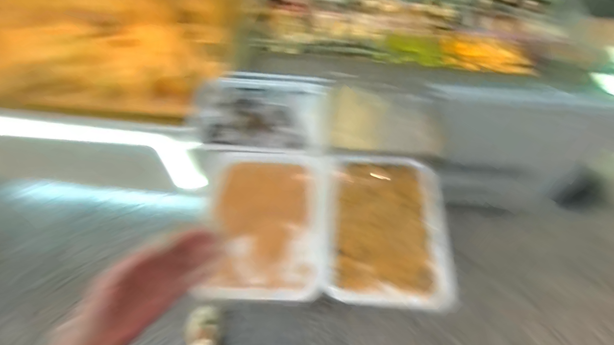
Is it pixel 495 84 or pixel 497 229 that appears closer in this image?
pixel 495 84

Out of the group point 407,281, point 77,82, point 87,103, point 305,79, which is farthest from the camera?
point 87,103

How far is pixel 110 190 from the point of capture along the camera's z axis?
1.71 metres

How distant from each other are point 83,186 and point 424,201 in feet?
5.92

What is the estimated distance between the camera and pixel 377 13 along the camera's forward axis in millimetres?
1479

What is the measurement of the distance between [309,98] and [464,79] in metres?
0.66

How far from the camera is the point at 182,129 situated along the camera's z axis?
116.6 cm

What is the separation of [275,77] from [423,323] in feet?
4.16

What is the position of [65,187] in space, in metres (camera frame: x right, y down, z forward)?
(-1.375, 0.083, 1.732)

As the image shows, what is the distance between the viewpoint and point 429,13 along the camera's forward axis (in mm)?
1510

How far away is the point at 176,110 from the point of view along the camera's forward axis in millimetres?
1403

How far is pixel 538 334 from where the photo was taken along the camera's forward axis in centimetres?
133.7

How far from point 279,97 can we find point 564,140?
1172 mm

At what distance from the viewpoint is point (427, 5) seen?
150.9 centimetres

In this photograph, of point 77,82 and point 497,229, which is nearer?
point 77,82

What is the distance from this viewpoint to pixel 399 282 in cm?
71.8

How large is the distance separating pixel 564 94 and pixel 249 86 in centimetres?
119.1

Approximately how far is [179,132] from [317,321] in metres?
0.97

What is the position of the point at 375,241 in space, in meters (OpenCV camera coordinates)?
(0.170, 0.172, 0.753)

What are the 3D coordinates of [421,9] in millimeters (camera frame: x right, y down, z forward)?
(564, -806, 1512)

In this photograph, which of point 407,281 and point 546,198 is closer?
point 407,281

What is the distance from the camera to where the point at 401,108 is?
3.649 feet

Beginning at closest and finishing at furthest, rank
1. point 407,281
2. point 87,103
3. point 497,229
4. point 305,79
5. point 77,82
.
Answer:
point 407,281, point 305,79, point 77,82, point 87,103, point 497,229
